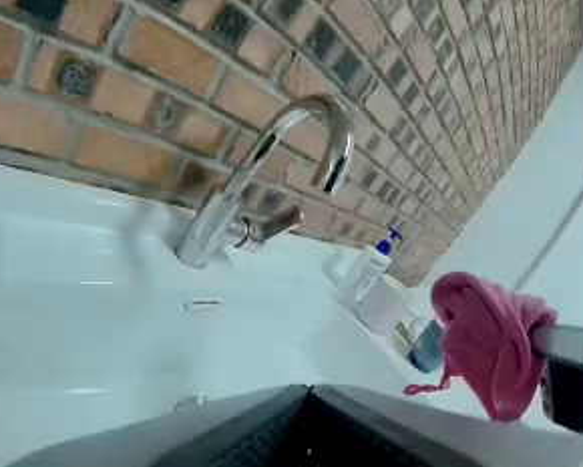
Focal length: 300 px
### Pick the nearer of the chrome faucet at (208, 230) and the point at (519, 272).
chrome faucet at (208, 230)

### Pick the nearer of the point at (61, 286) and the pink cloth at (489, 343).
pink cloth at (489, 343)

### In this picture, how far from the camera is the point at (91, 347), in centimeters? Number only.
23.3

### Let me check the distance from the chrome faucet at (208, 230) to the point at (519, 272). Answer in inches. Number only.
53.2

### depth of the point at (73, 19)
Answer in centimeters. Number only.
20.7

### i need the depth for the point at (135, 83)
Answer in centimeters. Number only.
28.7

